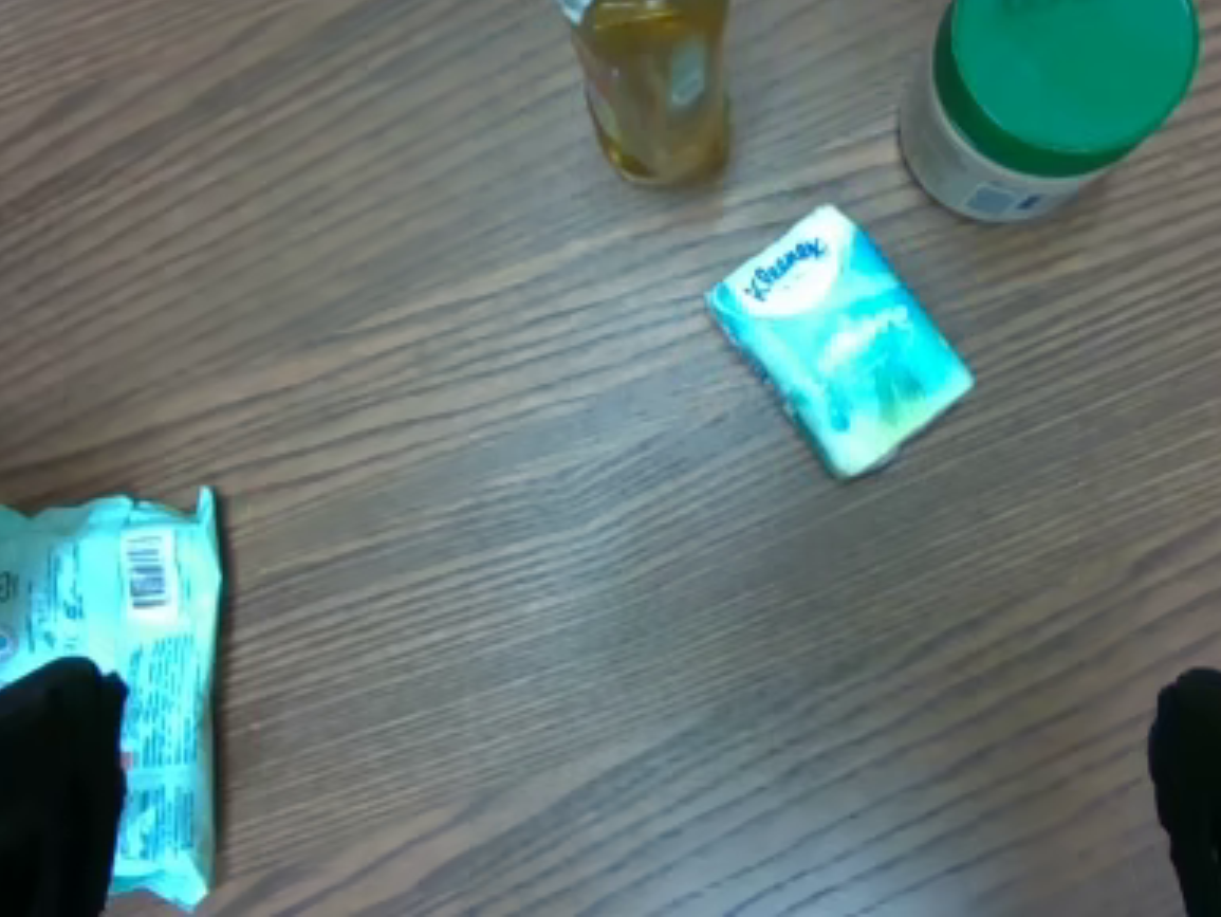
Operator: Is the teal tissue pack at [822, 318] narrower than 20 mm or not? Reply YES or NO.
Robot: NO.
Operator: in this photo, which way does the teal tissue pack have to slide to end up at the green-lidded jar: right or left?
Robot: Right.
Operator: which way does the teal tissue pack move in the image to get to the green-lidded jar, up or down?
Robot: Up.
